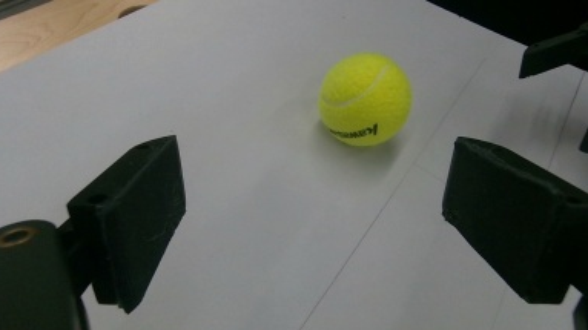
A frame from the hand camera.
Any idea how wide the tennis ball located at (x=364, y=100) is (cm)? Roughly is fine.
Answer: The tennis ball located at (x=364, y=100): about 6 centimetres.
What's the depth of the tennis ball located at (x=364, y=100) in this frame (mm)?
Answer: Looks like 216 millimetres.
